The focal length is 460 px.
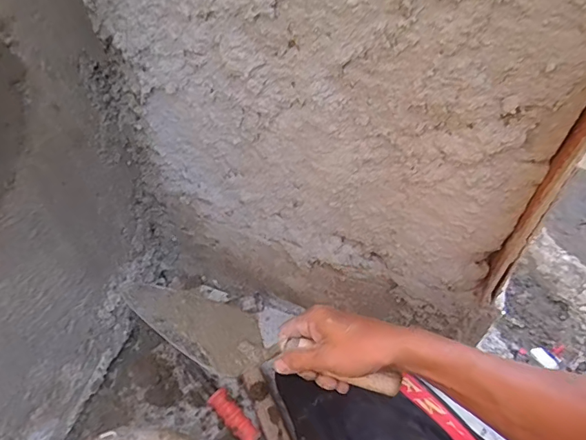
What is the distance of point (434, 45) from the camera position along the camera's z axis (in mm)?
385

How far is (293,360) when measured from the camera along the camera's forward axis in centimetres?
45.3

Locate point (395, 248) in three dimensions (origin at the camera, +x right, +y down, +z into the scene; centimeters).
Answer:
(13.6, 3.8, 60.3)

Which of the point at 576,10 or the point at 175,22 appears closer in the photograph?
the point at 576,10

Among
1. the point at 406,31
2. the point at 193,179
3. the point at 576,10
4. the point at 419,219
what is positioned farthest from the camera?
the point at 193,179

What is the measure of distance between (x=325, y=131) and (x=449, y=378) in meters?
0.274

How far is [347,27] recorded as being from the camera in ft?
1.326

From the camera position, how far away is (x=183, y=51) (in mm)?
482

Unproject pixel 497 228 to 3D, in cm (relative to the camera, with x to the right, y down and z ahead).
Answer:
(23.3, 1.0, 52.1)

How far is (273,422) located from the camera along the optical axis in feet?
2.138

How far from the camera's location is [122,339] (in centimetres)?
71.0

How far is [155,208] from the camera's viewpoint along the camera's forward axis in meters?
0.707

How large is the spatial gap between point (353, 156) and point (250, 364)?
0.831ft

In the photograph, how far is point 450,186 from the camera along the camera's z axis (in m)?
0.490

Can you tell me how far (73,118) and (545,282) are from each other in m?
1.019

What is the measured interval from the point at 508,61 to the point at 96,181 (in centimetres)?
47.6

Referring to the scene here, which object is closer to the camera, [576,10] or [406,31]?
[576,10]

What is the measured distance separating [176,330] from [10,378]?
0.208m

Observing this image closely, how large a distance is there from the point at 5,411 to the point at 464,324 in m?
0.599

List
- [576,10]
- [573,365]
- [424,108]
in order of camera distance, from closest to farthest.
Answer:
[576,10] → [424,108] → [573,365]

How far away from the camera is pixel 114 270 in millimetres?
666

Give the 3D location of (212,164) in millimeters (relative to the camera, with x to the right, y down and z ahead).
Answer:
(-105, -72, 596)

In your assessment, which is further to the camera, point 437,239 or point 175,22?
point 437,239
